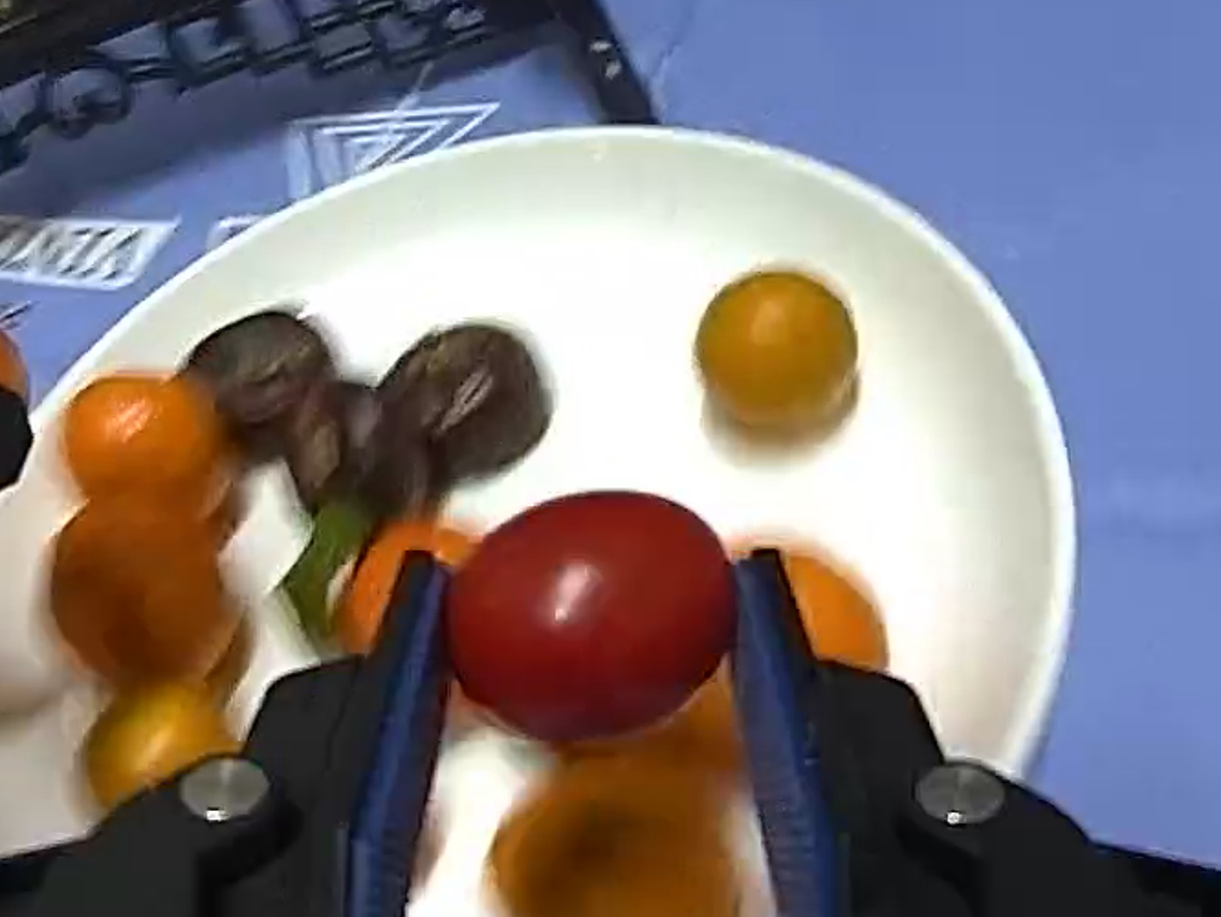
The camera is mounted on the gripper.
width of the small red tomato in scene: 2.9 cm
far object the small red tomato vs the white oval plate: the white oval plate
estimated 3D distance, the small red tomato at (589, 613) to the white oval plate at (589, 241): 20.3 cm
